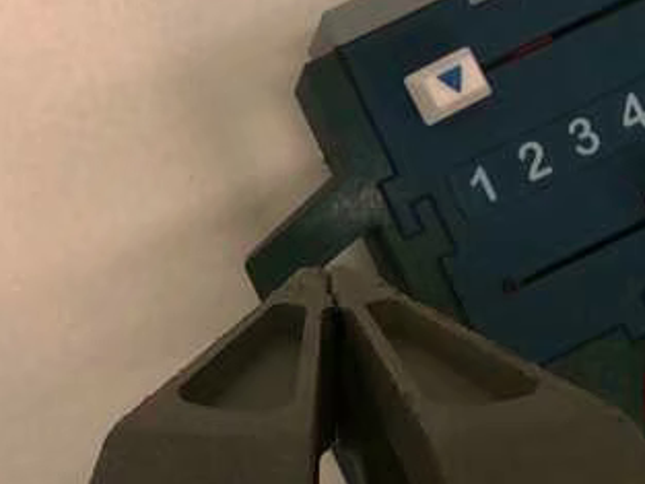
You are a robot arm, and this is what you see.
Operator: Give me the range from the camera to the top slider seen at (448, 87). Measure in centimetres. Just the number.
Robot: 22.2
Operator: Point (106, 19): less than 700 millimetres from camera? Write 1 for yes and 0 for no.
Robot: 1
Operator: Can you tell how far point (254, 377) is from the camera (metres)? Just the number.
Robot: 0.098
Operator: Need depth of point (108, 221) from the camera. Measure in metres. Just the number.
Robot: 0.319
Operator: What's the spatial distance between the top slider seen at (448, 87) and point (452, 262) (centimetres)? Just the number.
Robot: 4.7
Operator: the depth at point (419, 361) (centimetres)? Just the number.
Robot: 10.3
